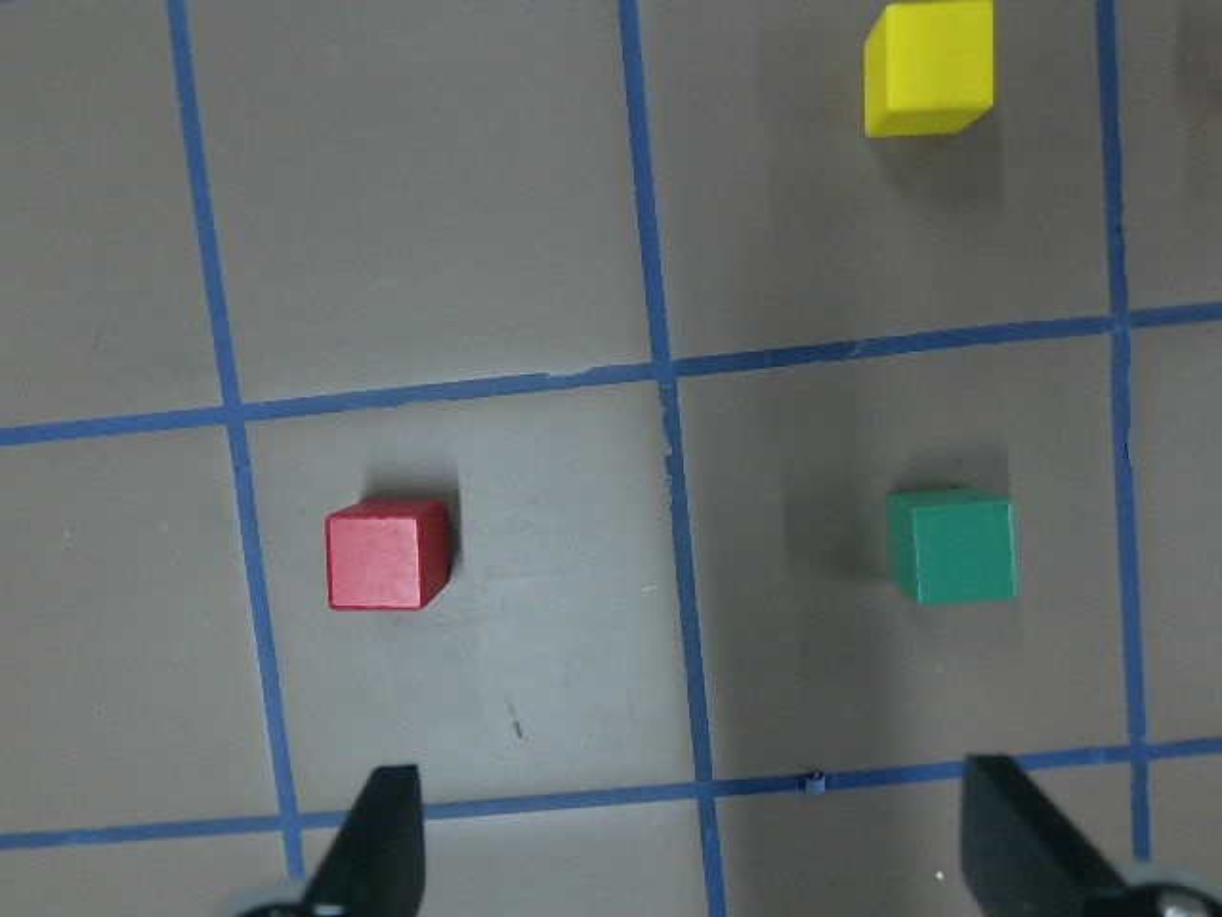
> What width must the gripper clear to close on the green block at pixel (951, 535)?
6 centimeters.
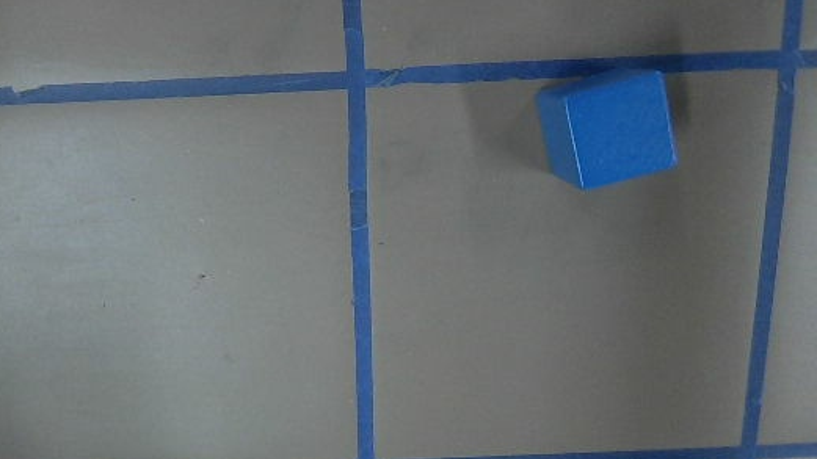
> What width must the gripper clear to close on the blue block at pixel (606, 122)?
6 centimeters.
